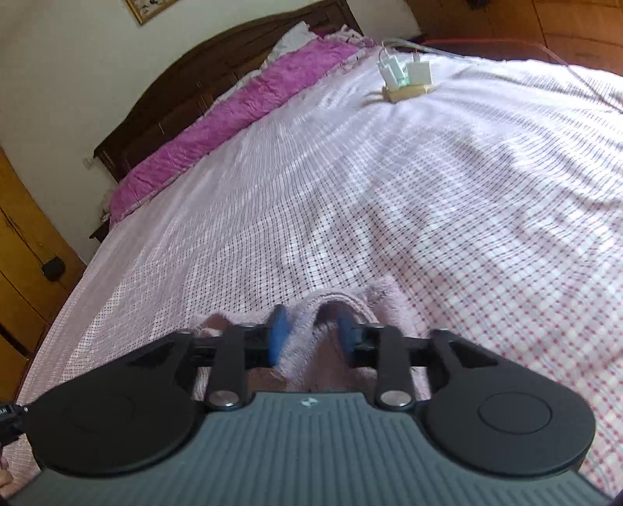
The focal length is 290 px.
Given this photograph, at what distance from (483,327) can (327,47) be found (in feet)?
5.736

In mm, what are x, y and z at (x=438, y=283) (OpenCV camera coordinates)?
(81, 25, 170)

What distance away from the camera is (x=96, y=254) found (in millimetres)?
1045

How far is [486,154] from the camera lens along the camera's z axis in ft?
0.782

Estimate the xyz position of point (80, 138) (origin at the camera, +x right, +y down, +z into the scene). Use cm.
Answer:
(-180.8, -82.5, 164.0)

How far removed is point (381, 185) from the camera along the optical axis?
29.0 cm

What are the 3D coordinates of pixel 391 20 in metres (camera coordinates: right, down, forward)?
(0.601, -1.677, 1.647)

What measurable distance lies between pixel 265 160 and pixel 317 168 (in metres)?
0.258

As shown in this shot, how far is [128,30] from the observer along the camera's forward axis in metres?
1.342

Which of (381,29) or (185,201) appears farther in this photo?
(381,29)

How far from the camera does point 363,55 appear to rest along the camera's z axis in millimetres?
1294

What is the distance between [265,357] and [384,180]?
247 millimetres

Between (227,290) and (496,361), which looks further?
(227,290)

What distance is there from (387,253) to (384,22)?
7.357 ft

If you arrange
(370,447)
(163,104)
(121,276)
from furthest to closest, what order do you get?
1. (163,104)
2. (121,276)
3. (370,447)

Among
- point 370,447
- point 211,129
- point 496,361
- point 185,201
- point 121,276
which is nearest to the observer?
point 370,447

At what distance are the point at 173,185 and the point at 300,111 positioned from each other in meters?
0.640

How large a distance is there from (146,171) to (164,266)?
114.6 cm

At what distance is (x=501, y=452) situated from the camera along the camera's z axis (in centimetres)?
3.4

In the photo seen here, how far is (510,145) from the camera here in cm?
23.0

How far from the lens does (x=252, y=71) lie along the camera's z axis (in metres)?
1.598

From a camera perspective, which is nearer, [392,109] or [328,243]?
[328,243]

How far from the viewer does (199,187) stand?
79.4 cm
